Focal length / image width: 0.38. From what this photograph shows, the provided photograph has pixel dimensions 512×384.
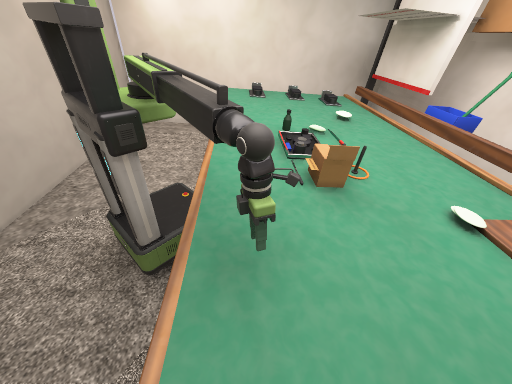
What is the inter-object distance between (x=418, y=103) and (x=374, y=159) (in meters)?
2.250

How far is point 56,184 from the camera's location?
6.419 ft

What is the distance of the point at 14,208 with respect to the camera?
158.9 centimetres

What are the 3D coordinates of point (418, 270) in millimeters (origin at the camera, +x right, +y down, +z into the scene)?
(455, 220, 587)

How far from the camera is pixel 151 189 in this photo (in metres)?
2.024

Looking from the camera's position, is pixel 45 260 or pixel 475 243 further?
pixel 45 260

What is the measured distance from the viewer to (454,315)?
1.618 feet

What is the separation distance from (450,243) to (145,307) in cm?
143.0

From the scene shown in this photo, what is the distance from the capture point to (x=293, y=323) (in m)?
0.451

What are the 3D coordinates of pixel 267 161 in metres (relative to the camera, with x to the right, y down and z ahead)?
(0.023, -0.061, 0.418)

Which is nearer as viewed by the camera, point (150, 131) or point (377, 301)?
point (377, 301)

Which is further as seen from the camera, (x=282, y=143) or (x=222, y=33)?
(x=222, y=33)

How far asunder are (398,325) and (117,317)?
4.277 feet

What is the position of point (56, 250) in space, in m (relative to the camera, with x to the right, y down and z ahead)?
(-1.348, 0.395, 1.415)

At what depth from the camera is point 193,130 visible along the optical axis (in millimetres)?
3294

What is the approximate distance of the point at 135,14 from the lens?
2.667m

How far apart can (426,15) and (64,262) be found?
11.431 ft

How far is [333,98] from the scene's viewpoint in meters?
2.074

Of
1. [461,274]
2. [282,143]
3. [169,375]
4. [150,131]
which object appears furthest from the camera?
[150,131]

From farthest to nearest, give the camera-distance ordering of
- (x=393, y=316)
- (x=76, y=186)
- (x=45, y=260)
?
(x=76, y=186)
(x=45, y=260)
(x=393, y=316)

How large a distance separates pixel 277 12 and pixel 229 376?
3.592 metres

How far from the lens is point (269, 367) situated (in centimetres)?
38.7

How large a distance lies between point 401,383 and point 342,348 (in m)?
0.107
